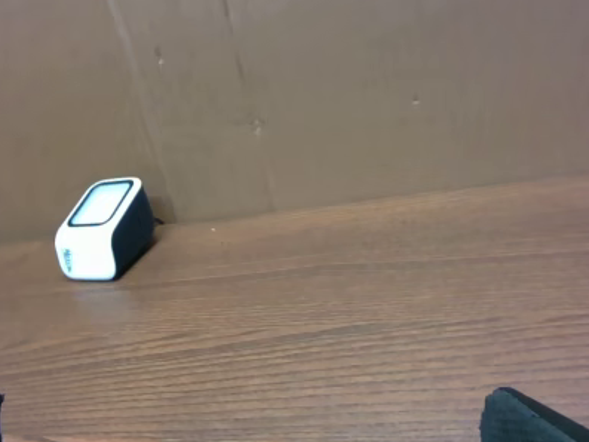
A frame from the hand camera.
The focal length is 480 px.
### Could you estimate how far point (560, 401) is from the camera?
approx. 30.4 cm

### is point (387, 5) further away than 70 cm from cam
Write 1 for yes and 0 for no.
0

### Determine the distance from point (499, 375) to point (539, 200).
approx. 27.5 cm

